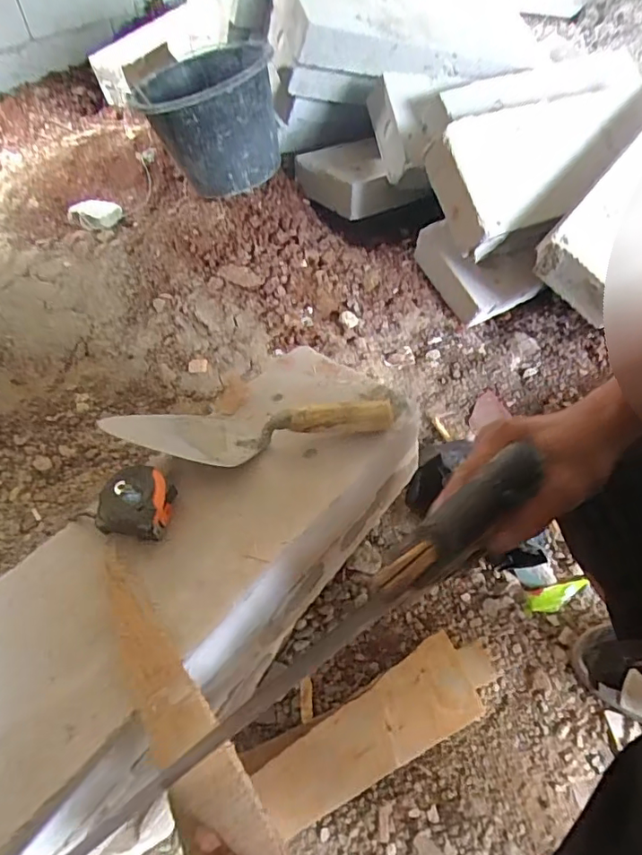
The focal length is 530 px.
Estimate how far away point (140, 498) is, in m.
0.508
